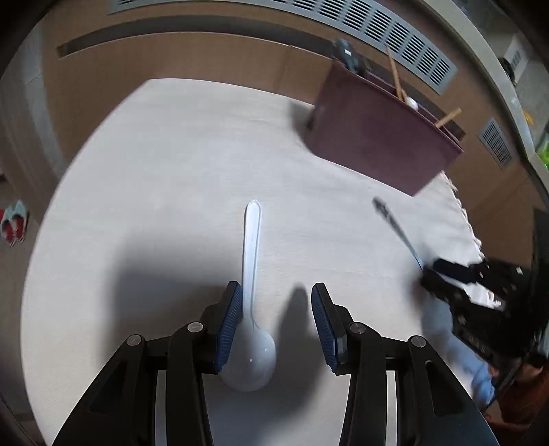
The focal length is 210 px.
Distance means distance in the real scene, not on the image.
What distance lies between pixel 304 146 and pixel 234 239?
14.4 centimetres

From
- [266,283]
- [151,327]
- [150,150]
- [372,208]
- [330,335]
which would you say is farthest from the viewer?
[372,208]

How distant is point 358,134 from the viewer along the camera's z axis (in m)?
0.189

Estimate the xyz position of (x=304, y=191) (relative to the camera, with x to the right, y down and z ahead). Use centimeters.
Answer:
(2.7, -3.6, 18.6)

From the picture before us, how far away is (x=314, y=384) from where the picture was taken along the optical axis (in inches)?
4.19

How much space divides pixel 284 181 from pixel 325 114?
83 millimetres

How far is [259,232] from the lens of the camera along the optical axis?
0.151m

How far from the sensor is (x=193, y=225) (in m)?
0.139

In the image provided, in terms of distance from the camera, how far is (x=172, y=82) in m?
0.231

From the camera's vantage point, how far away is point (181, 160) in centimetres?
16.4

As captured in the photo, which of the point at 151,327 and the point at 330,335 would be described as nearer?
the point at 330,335

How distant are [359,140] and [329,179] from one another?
0.183ft

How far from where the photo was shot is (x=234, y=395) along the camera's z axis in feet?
0.303

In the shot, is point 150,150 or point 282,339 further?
point 150,150

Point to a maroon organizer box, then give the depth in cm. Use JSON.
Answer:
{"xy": [377, 137], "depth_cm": 18.7}

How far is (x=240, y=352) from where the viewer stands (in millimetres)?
106

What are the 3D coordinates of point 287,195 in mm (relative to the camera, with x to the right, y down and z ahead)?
(10, -31, 177)

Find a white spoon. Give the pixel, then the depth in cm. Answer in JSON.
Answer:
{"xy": [252, 271], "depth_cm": 13.5}

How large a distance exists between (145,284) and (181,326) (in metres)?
0.034

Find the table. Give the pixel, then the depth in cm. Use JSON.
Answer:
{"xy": [178, 165], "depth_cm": 16.1}
